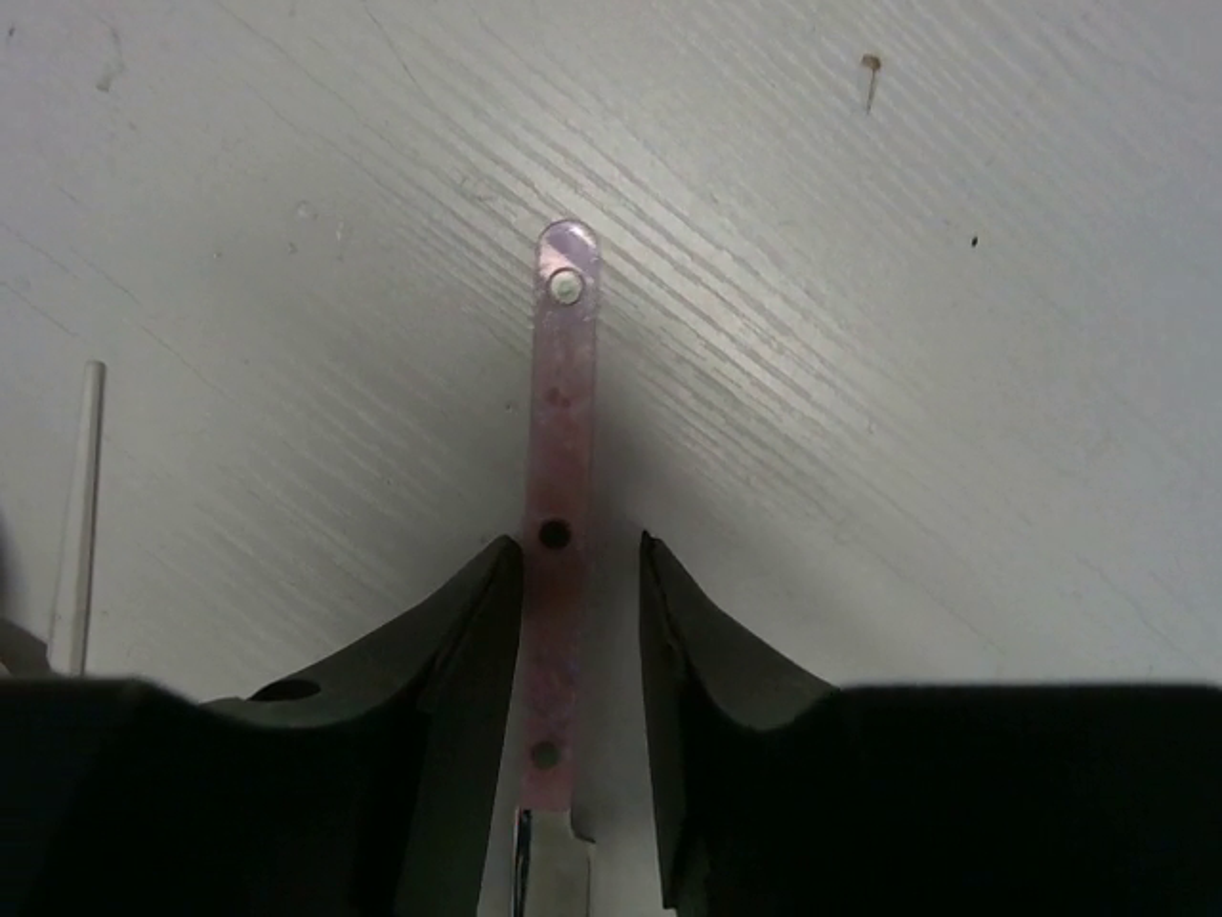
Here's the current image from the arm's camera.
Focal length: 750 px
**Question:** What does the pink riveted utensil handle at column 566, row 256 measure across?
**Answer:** For the pink riveted utensil handle at column 566, row 256, the width is 0.5 inches.

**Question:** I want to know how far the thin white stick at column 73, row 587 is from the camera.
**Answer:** The thin white stick at column 73, row 587 sits 5.9 inches from the camera.

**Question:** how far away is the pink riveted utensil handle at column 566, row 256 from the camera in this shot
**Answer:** The pink riveted utensil handle at column 566, row 256 sits 5.6 inches from the camera.

